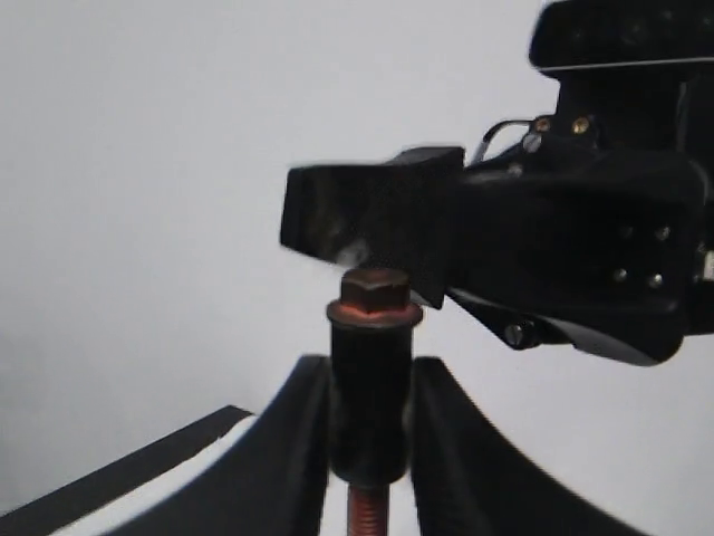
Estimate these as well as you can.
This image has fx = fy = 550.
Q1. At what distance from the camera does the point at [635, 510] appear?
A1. Maybe 622 mm.

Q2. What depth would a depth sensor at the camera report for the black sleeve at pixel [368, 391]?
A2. Looks like 111 mm.

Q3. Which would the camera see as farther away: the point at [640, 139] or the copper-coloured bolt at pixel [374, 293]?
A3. That would be the point at [640, 139].

